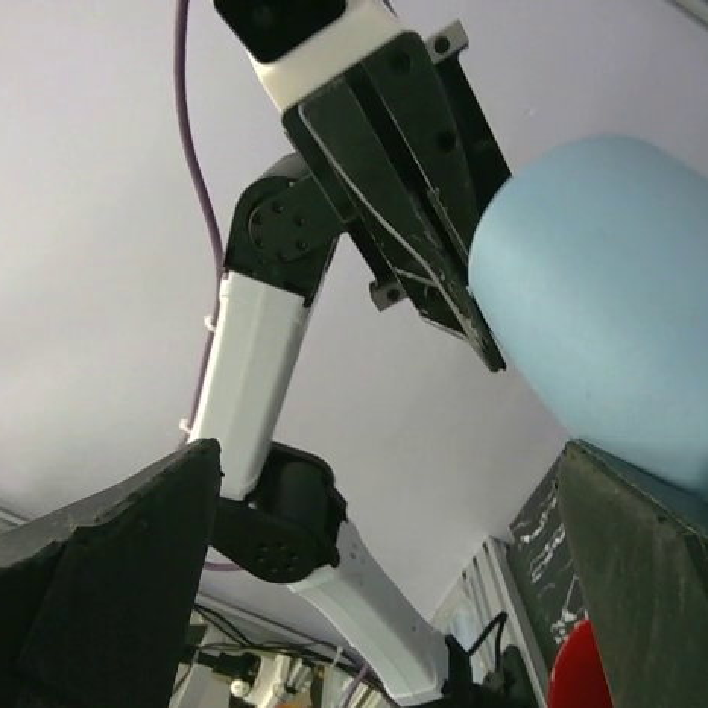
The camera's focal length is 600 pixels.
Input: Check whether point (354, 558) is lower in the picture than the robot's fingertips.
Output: Yes
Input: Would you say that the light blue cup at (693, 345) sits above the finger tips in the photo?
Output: Yes
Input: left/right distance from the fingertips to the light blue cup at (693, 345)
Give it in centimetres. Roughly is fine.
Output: Right by 6 centimetres
